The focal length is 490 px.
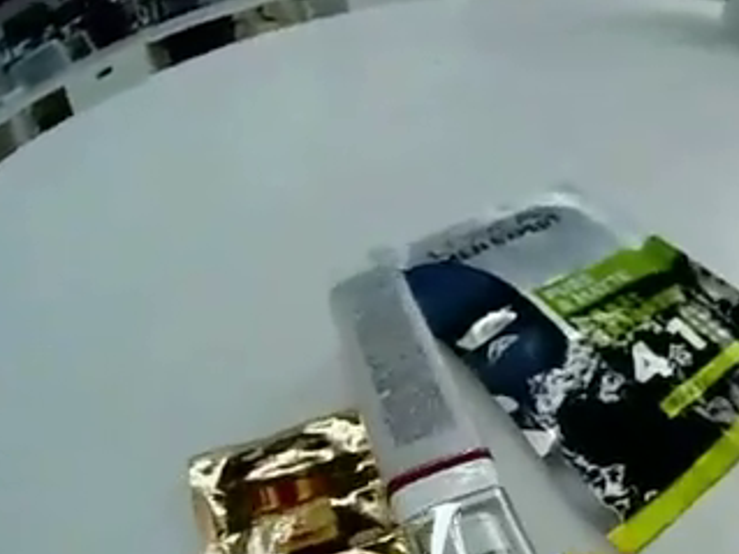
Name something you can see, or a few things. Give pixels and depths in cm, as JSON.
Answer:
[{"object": "gold sachet", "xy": [290, 511], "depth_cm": 13.3}, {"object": "white tube", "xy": [420, 443], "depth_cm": 11.9}, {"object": "round white desk", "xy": [100, 293], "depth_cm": 25.6}, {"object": "green-and-black packet", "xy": [622, 362], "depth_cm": 15.0}]

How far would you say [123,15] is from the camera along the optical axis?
2942 millimetres

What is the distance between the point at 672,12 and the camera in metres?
0.780

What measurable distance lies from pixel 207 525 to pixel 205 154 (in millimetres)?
312

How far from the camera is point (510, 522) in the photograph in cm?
10.6

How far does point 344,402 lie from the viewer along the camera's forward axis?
164 mm

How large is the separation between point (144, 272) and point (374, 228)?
0.437ft

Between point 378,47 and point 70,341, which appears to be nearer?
point 70,341

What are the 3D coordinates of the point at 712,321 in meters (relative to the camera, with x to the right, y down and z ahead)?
(0.130, 0.013, 0.154)

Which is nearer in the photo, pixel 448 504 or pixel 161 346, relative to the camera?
pixel 448 504

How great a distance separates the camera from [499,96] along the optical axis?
36.8 cm

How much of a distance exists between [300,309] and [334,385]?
47mm

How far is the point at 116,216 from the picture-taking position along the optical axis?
331mm

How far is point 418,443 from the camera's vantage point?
119 mm

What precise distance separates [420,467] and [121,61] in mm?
2209

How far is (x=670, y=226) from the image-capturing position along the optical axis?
208 millimetres

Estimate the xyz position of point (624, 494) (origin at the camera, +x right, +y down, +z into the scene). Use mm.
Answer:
(71, 61, 115)

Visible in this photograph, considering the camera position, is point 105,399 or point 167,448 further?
point 105,399
